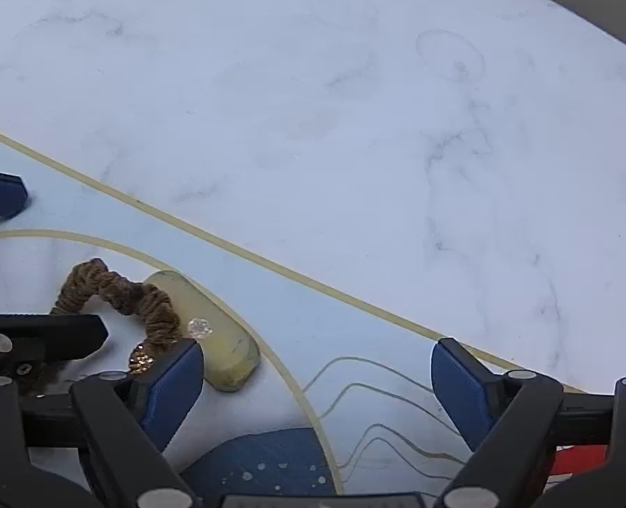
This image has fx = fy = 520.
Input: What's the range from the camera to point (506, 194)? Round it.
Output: I'd estimate 10 inches.
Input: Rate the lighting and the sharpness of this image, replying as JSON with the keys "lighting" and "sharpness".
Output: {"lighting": "fairly even, without harsh shadows", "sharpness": "slightly soft"}
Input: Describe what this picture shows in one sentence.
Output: A black gripper with blue pads is over a white marble-patterned surface with gold lines, where a brown ruffled band lies against a yellowish block with cut corners.
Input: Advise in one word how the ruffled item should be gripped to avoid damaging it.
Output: Gently
